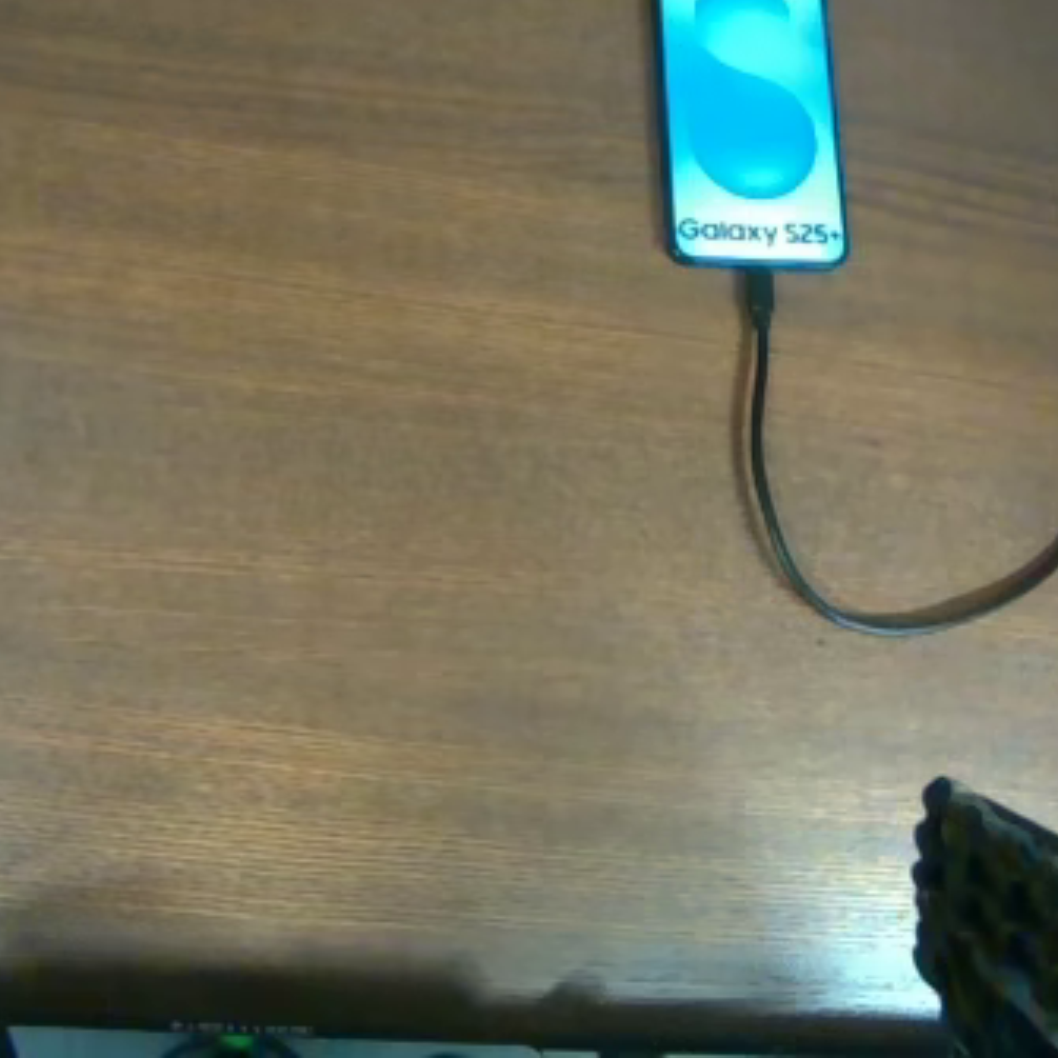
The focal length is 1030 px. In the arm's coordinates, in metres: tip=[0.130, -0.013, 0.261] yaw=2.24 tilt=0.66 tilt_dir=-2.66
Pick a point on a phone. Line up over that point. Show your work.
Phone: at (740, 14)
Where the gripper would land: (325, 734)
Error right in the picture ≈ 0.163 m
Error up in the picture ≈ 0.300 m
Picture right, in the arm's axes = (cos(yaw), sin(yaw)) = (cos(2.24), sin(2.24)) = (-0.620, 0.784)
Picture up, in the arm's axes = (-sin(yaw), cos(yaw)) = (-0.784, -0.620)
Move = error right × picture right + error up × picture up = 0.163 × (-0.620, 0.784) + 0.300 × (-0.784, -0.620) = (-0.336, -0.058) m
Target = tip + move = (0.130, -0.013) + (-0.336, -0.058) = (-0.206, -0.071) m
Distance to move = √((-0.336)² + (-0.058)²) = 0.341 m
Already lined up (within 0.02 m)? 0.341 ≥ 0.02, so no
